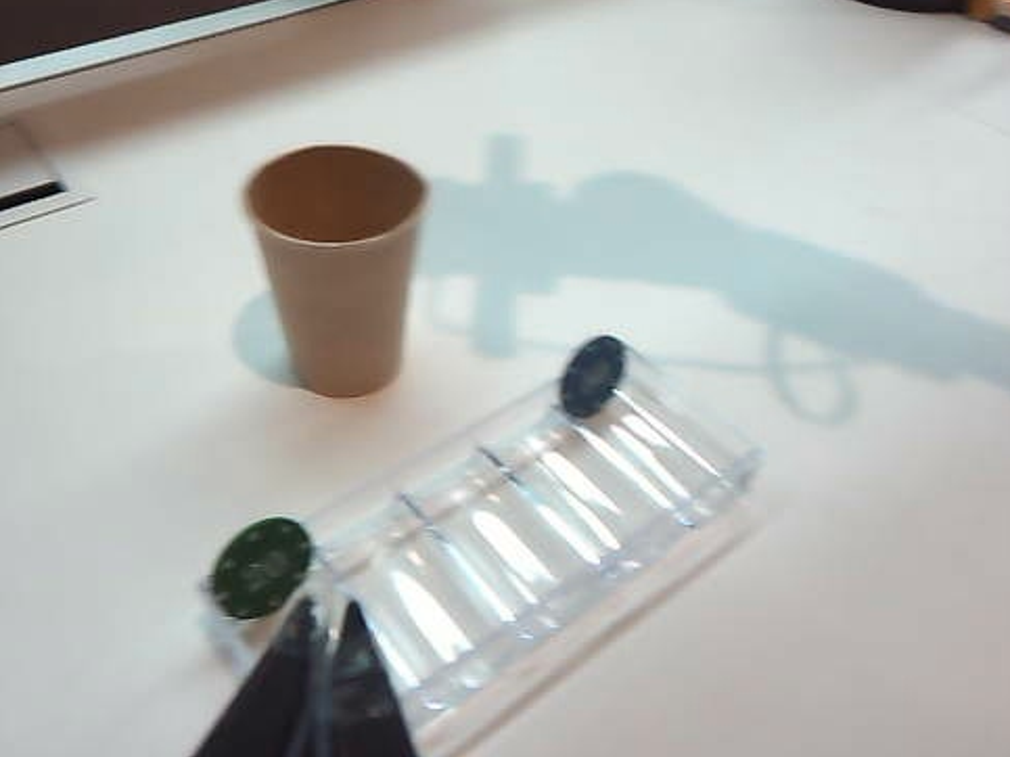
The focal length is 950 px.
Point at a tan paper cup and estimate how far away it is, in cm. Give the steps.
Position in the image: (337, 210)
Opposite edges: (321, 148), (390, 378)
Span in pixels = sqrt((390 - 321)^2 + (378 - 148)^2) = 240 px
Physical span ≈ 10.5 cm
Distance = focal length * physical span / span in pixels = 950 * 10.5 / 240 = 41.6 cm
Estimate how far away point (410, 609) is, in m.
0.34
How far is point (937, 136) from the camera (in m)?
0.60
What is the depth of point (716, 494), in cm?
37.7
